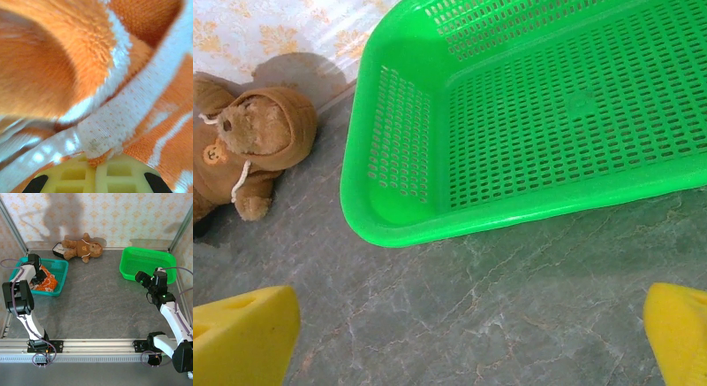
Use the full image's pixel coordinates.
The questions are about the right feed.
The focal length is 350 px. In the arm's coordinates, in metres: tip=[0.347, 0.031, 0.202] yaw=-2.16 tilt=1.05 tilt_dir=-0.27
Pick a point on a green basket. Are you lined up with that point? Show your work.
Green basket: pixel (554, 120)
Where the gripper would land, going straight down: (600, 338)
Error right in the image ≈ -0.008 m
Error up in the image ≈ 0.181 m
Image right, in the arm's axes = (cos(yaw), sin(yaw)) = (cos(-2.16), sin(-2.16)) = (-0.556, -0.831)
Image up, in the arm's axes = (-sin(yaw), cos(yaw)) = (0.831, -0.556)
Move = error right × image right + error up × image up = -0.008 × (-0.556, -0.831) + 0.181 × (0.831, -0.556) = (0.155, -0.094) m
Target = tip + move = (0.347, 0.031) + (0.155, -0.094) = (0.502, -0.063) m
Distance to move = √(0.155² + (-0.094)²) = 0.181 m
Lined up (within 0.02 m)? 0.181 ≥ 0.02, so no
